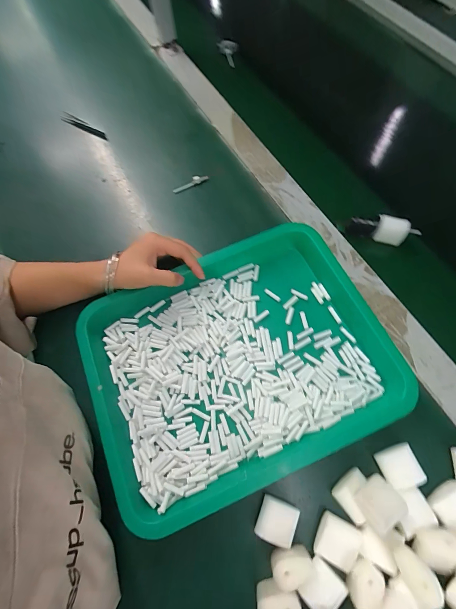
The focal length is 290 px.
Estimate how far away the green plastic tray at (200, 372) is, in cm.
34.0
